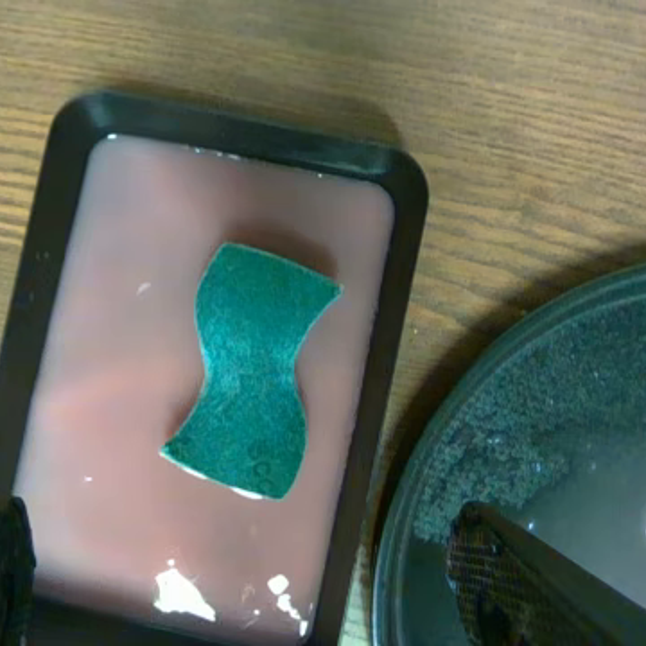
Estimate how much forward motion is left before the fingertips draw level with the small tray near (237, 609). 0.140 m.
